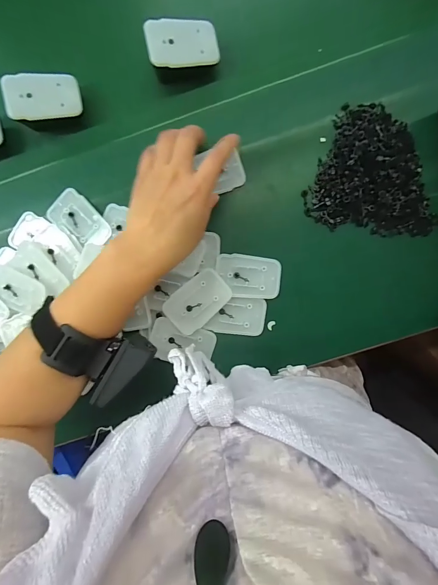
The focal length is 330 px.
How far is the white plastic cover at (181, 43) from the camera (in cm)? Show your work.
Edge pixels: (145, 43), (218, 43)
Physical size: about 7.0 cm
Size in pixels = 218 - 145 = 73 px
Depth = focal length * physical size / size in pixels = 330 * 7.0 / 73 = 31.6 cm
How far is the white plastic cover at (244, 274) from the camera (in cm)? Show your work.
Edge pixels: (215, 269), (281, 275)
Physical size: about 7.1 cm
Size in pixels = sqrt((281 - 215)^2 + (275 - 269)^2) = 66 px
Depth = focal length * physical size / size in pixels = 330 * 7.1 / 66 = 35.5 cm
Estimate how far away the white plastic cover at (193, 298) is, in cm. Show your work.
Edge pixels: (172, 323), (222, 279)
Physical size: about 7.2 cm
Size in pixels = sqrt((222 - 172)^2 + (323 - 279)^2) = 67 px
Depth = focal length * physical size / size in pixels = 330 * 7.2 / 67 = 35.5 cm
